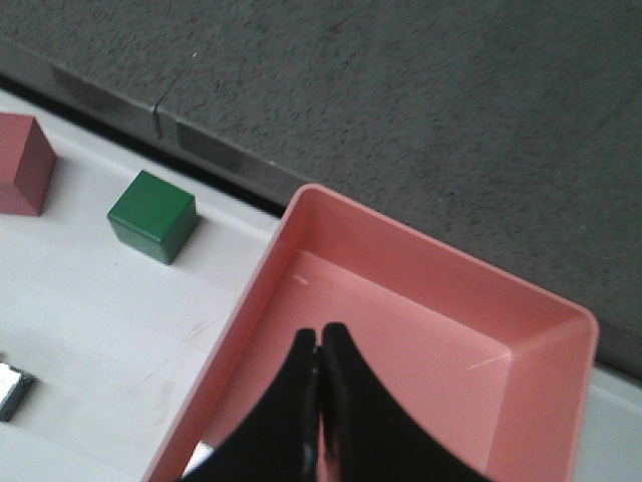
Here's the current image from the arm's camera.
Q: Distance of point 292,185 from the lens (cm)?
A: About 38.7 cm.
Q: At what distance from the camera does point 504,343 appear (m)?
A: It's 0.445 m away.
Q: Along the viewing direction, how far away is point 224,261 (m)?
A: It's about 0.435 m away.
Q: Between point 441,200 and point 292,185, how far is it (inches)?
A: Looks like 4.7 in.
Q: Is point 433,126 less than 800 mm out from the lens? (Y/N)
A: Y
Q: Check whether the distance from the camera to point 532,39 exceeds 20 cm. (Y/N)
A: Y
